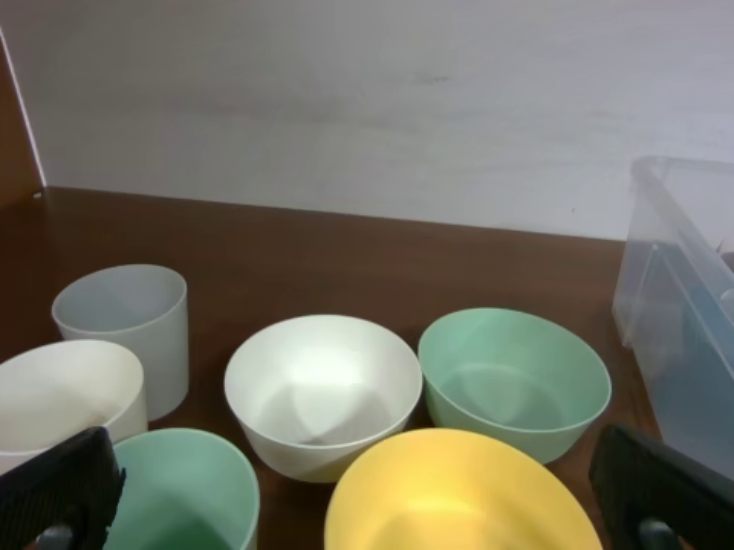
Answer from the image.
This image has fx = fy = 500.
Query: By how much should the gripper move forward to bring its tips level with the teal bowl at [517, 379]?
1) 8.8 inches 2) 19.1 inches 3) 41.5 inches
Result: 1)
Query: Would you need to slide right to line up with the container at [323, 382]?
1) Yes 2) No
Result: 2)
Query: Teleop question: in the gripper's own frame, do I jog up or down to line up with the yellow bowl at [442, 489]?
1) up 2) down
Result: 2)
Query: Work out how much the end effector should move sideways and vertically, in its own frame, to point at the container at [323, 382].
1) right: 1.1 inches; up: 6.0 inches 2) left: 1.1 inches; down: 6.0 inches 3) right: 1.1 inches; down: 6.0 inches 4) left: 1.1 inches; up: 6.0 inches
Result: 2)
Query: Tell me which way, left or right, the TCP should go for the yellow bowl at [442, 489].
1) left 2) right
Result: 2)
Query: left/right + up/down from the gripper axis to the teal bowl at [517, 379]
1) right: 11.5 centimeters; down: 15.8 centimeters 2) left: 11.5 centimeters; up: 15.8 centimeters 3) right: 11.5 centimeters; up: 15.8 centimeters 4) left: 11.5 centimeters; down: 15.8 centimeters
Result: 1)
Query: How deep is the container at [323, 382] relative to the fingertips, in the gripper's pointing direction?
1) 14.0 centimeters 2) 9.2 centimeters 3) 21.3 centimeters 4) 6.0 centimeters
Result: 3)
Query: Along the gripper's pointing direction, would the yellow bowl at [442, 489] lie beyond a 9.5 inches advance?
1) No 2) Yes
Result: 1)
